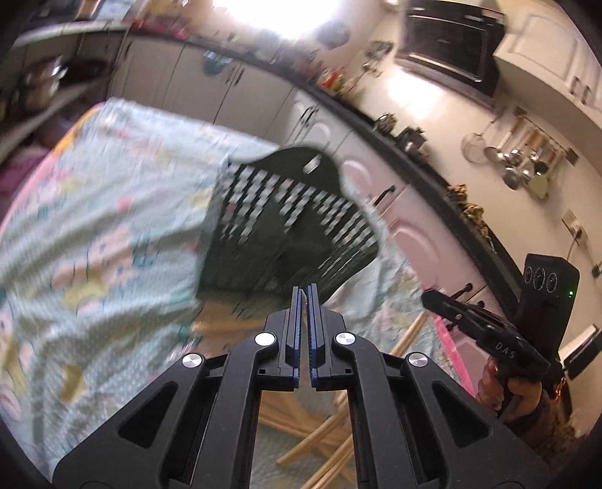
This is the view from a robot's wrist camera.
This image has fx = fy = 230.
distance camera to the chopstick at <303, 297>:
4.4 inches
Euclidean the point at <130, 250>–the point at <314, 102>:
49.8 inches
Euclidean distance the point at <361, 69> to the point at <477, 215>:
65.9 inches
